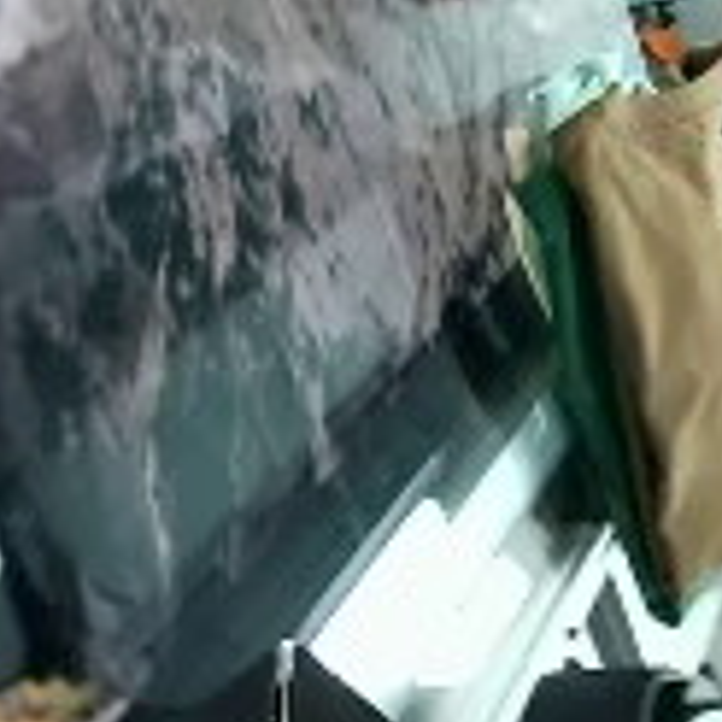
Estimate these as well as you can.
> Which has the larger distance to the camera, the spot at pixel column 79, row 595 or the spot at pixel column 267, row 85?
the spot at pixel column 267, row 85
> Please tell me whether the spot at pixel column 190, row 484 or the spot at pixel column 513, row 554 is farther from the camera.
the spot at pixel column 513, row 554
> distance from the spot at pixel column 20, row 601 to the spot at pixel column 79, row 595 in centimeters?
about 3.2 cm
> What's the as-the-crow-flies distance from the spot at pixel column 689, row 90 to the spot at pixel column 190, row 484 in centimeters?
about 47.0 cm
> Report the depth value at the spot at pixel column 689, row 90. [centimeters]
about 90.5 cm
> Depth of the spot at pixel column 20, row 601 from the viewer in centimeters?
about 49.6 cm
